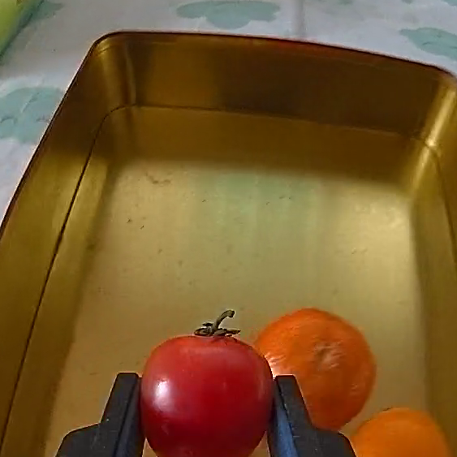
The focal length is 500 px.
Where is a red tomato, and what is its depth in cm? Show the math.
Location: (208, 388)
Edges: (148, 441), (263, 359)
Size in the image = √((263 − 148)² + (441 − 359)²) = 141 px
Real size ≈ 3.4 cm
Distance = focal length × real size ÷ size in the image = 500 × 3.4 ÷ 141 = 12.1 cm
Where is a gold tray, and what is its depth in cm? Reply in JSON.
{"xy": [199, 175], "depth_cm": 23.1}
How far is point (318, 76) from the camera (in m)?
0.225
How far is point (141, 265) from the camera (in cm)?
20.5
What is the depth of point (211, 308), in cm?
19.5
